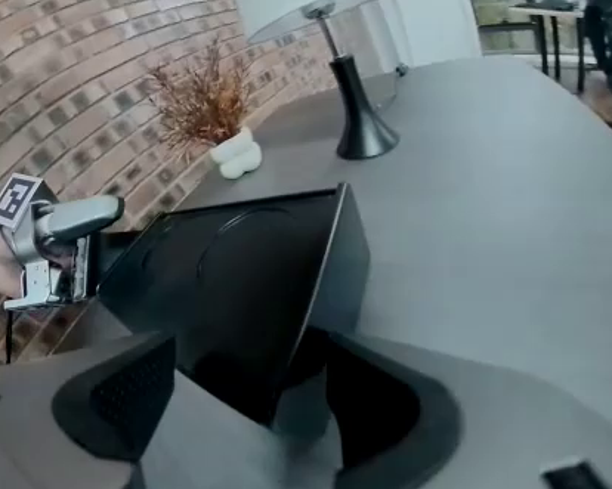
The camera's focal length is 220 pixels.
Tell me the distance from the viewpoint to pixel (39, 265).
11.9 cm

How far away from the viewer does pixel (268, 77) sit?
83.3 cm

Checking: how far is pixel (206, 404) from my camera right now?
15.0 cm

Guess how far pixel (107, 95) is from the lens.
34.0 cm

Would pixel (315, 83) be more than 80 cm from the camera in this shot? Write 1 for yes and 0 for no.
1

